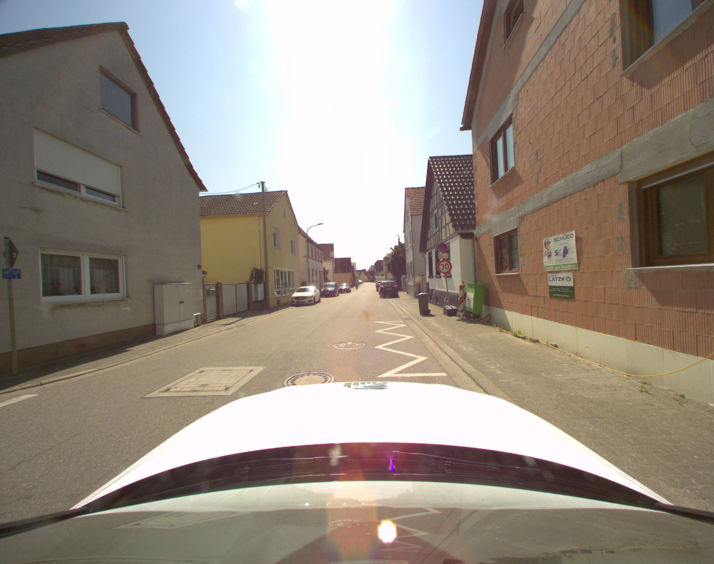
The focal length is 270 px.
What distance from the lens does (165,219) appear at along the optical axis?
32.1 ft

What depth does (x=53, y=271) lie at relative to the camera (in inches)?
261

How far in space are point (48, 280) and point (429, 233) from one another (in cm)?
1519

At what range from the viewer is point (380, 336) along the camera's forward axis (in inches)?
293

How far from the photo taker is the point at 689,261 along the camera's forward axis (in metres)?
3.23

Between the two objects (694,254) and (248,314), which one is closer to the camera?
(694,254)

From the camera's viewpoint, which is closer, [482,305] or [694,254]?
[694,254]

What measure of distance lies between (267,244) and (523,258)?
1632cm

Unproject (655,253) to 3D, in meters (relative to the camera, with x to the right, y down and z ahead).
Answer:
(4.02, -0.37, 3.67)

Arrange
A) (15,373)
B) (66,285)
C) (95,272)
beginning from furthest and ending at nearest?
(95,272), (66,285), (15,373)

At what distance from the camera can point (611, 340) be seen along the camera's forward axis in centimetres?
419

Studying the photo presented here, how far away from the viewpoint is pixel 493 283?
8.59m

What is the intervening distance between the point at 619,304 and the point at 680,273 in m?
0.95

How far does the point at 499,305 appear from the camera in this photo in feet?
26.9

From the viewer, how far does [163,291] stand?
9053 mm

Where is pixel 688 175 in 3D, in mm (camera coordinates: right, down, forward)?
(3922, -1243, 3211)

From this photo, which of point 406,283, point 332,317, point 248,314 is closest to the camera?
point 332,317

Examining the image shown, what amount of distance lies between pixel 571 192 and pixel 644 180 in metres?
1.29

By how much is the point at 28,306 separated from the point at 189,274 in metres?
5.14

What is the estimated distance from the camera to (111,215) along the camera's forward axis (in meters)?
7.73

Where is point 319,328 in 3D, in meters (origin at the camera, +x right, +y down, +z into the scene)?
(-1.45, 1.63, 9.20)

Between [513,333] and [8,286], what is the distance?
11.2 metres

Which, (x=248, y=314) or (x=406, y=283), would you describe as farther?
(x=406, y=283)
